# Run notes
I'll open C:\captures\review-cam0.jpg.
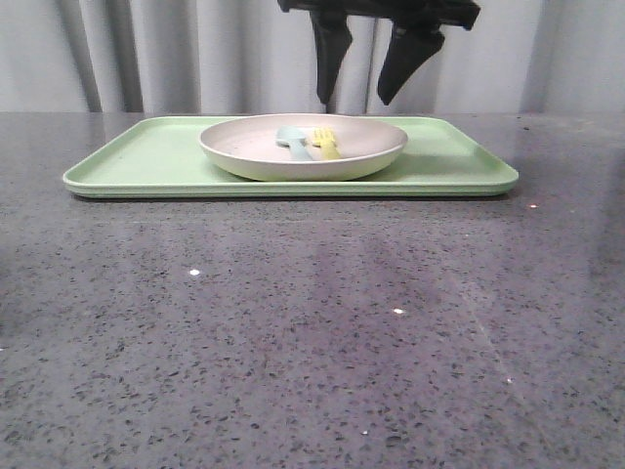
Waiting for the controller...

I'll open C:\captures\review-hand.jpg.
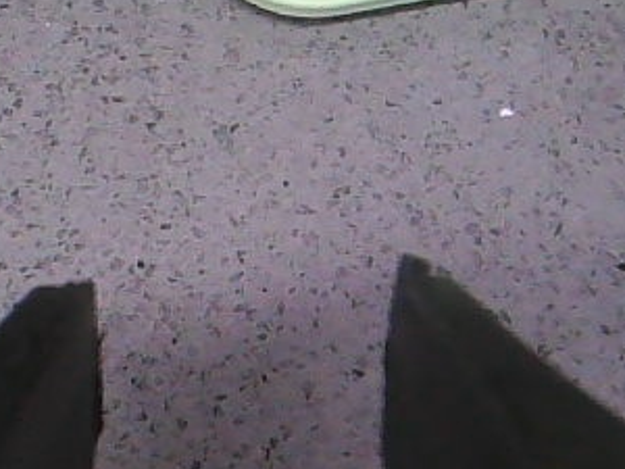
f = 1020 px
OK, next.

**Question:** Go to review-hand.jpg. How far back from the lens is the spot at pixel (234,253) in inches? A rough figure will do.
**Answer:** The camera is 10 inches from the spot at pixel (234,253).

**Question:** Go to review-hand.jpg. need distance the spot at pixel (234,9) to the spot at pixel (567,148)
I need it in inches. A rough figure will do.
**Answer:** About 4 inches apart.

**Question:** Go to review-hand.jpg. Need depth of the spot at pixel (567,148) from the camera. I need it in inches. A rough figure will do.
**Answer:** I'd estimate 11 inches.

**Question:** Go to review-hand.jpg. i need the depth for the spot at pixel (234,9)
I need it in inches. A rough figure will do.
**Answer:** 12 inches from the camera.

